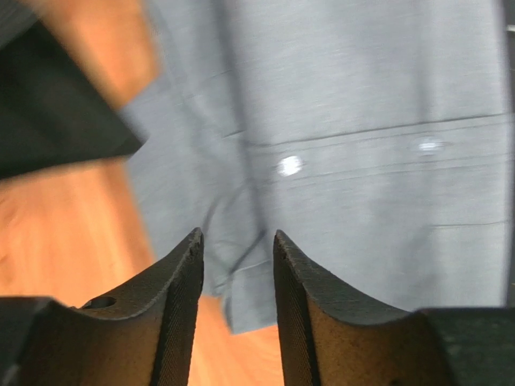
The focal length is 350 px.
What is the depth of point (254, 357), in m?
0.325
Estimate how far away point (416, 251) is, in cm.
26.7
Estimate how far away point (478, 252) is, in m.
0.260
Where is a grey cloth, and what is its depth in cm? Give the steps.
Location: (322, 116)
Endpoints: (127, 166), (511, 166)
Size in pixels = 511 - 127 = 384 px
True size ≈ 27.4 cm
Depth = focal length * true size / size in pixels = 350 * 27.4 / 384 = 25.0 cm
